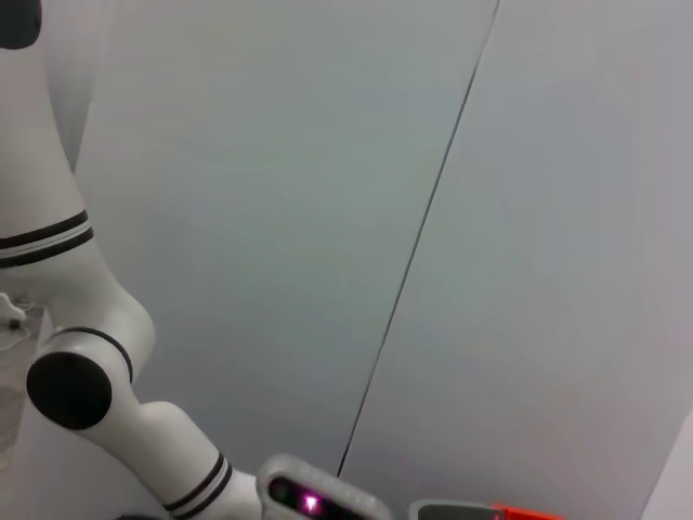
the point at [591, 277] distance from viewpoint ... 79.8 cm
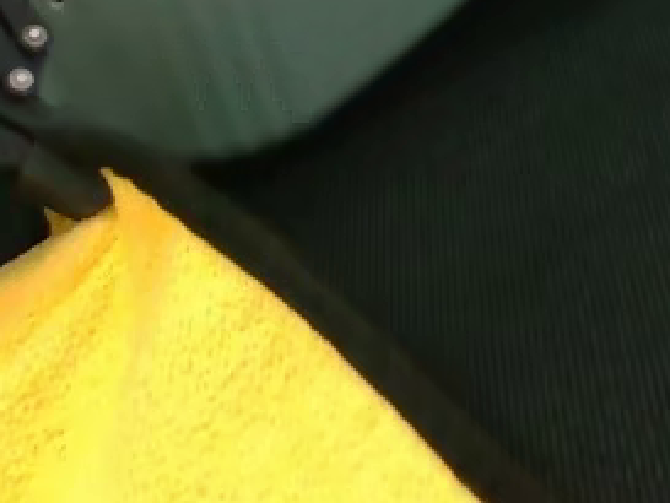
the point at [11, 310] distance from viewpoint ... 33.2 cm
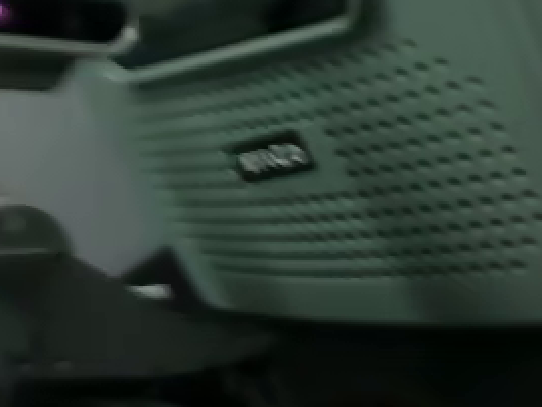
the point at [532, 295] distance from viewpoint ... 50.1 cm
